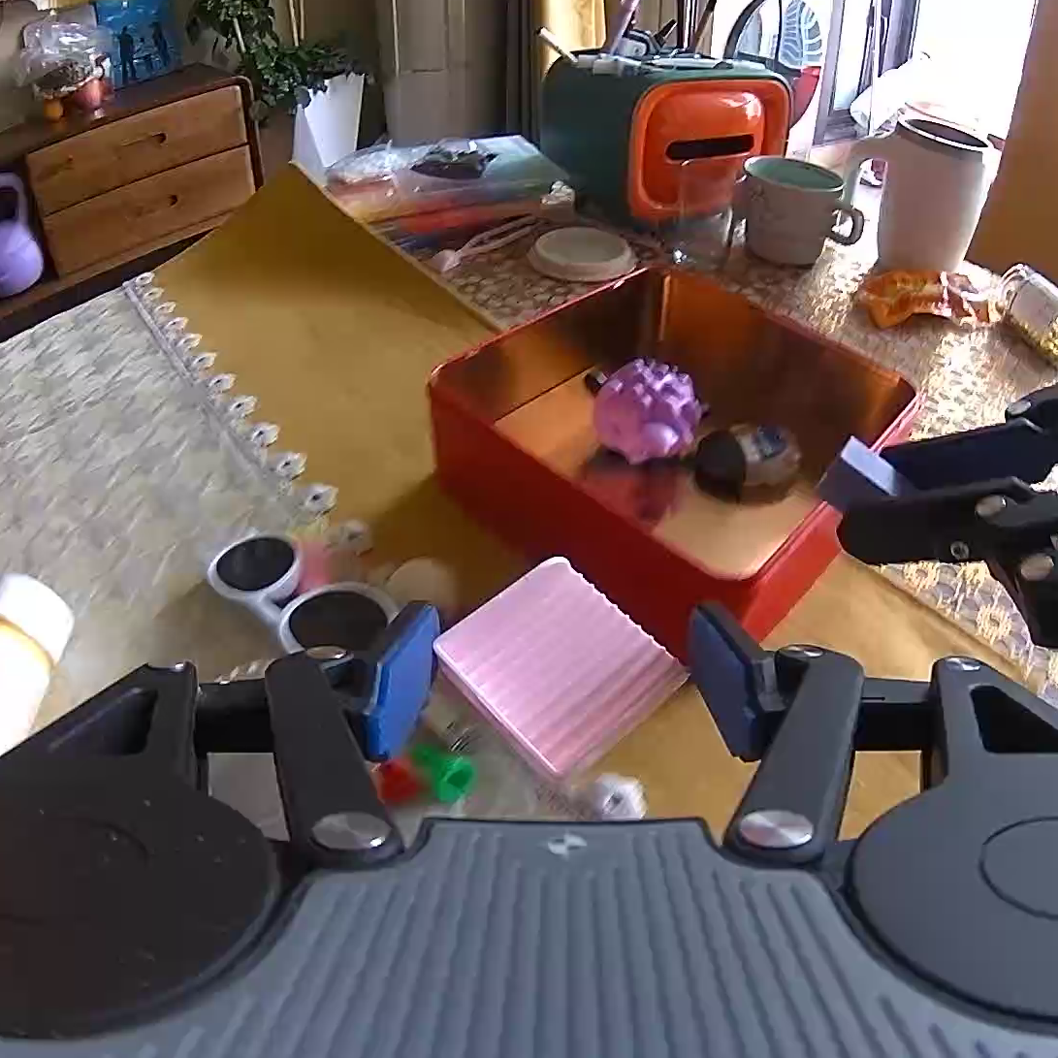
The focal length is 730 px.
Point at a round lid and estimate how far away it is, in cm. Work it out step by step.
Location: (582, 254)
Edge pixels: (527, 255), (636, 255)
Apparent size = 636 - 527 = 109 px
Physical size ~ 8.6 cm
Depth = focal length * physical size / apparent size = 730 * 8.6 / 109 = 57.6 cm
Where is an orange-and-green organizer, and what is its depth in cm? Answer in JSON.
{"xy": [664, 128], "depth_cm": 53.9}
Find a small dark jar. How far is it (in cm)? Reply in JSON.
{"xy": [747, 458], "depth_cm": 35.3}
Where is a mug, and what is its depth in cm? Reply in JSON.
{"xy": [795, 210], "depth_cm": 53.9}
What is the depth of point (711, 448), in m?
0.364
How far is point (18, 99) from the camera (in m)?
1.217
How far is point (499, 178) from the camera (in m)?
0.583
